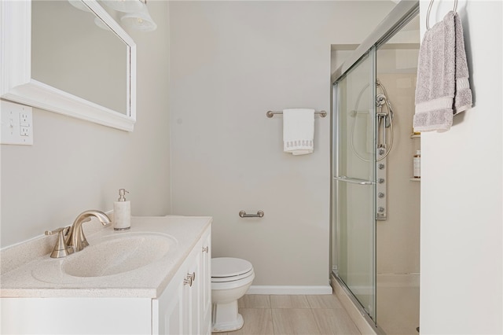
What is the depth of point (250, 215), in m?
2.582
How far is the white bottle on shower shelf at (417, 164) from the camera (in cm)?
189.2
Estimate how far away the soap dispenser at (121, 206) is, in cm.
138.3
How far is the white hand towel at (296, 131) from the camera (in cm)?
247.9
